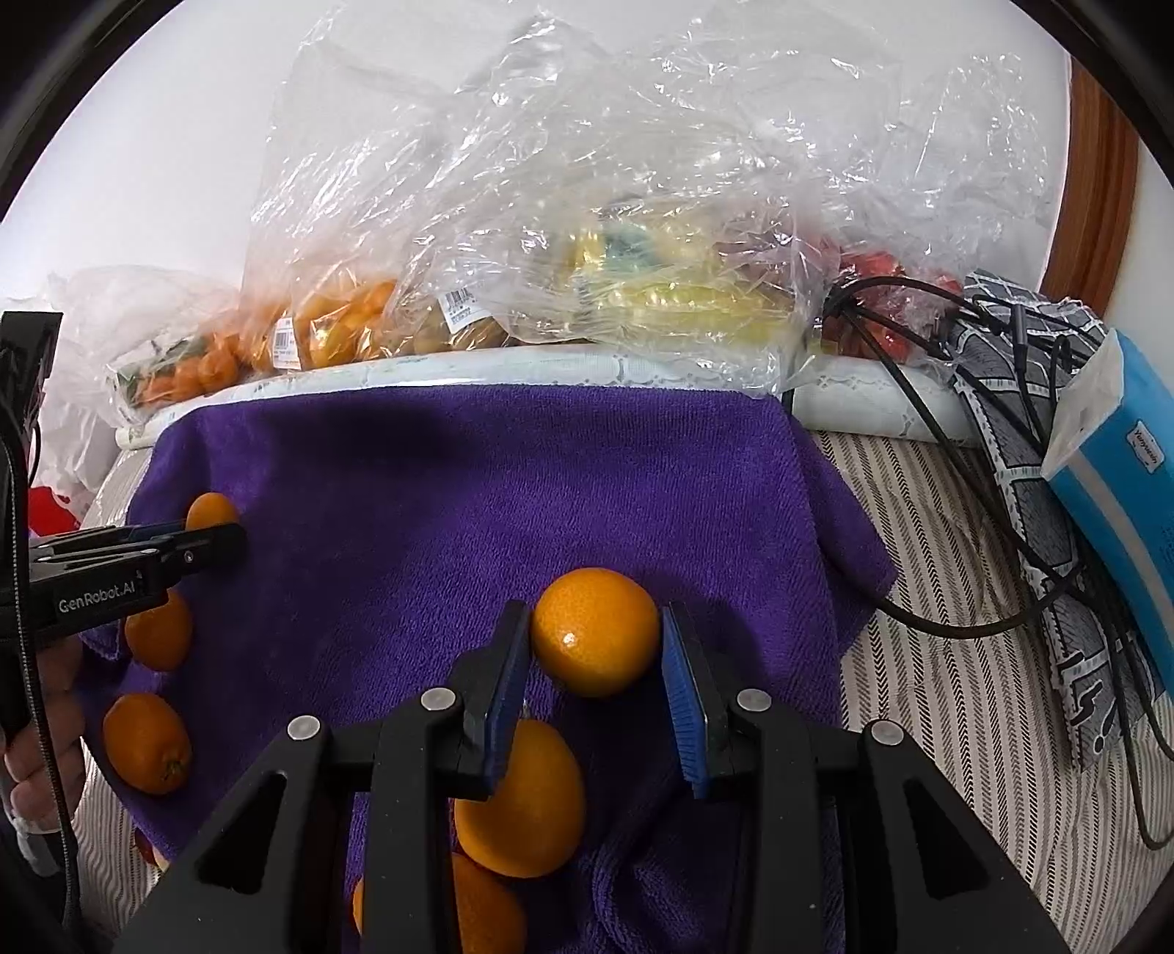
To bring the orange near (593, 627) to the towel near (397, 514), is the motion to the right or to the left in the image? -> left
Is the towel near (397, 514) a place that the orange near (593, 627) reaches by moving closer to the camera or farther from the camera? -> farther
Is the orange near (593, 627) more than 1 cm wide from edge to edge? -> yes
